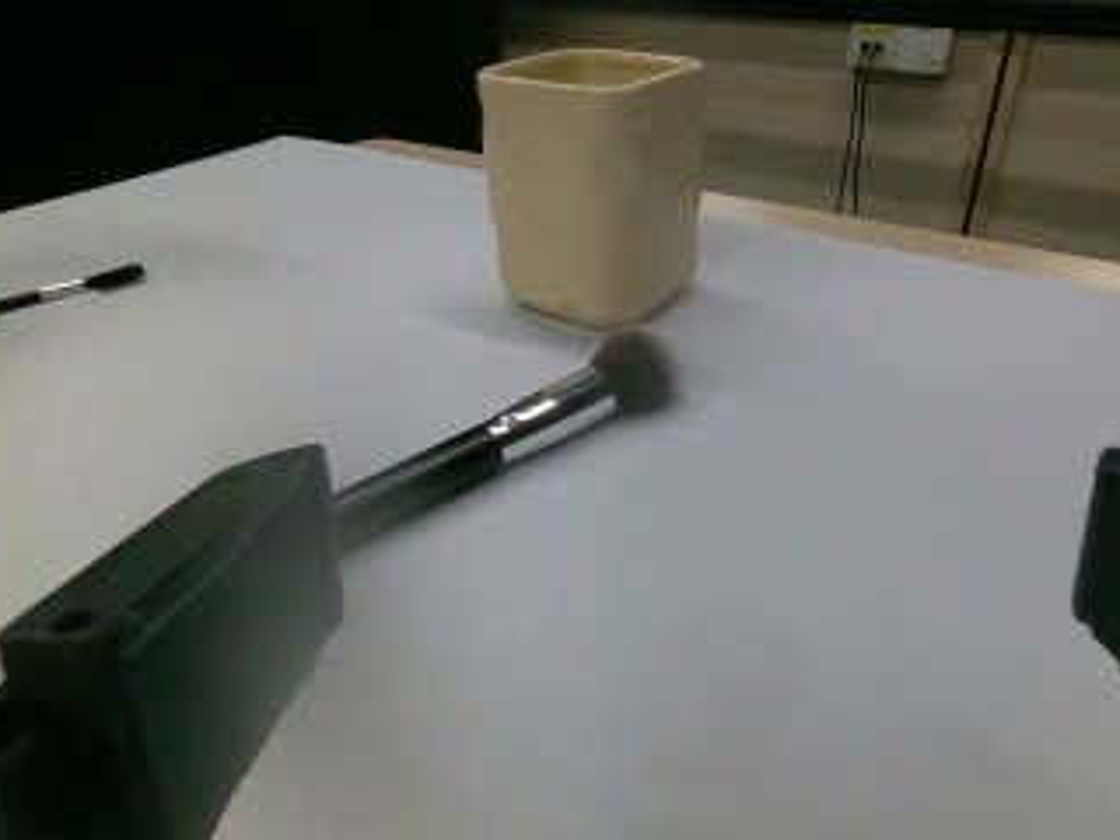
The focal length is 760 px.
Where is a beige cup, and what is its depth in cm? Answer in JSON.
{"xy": [593, 113], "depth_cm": 29.6}
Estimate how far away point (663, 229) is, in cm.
34.5
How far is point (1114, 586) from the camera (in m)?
0.086
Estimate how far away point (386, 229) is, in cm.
47.7
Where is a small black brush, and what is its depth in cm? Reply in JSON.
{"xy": [617, 386], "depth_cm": 29.0}
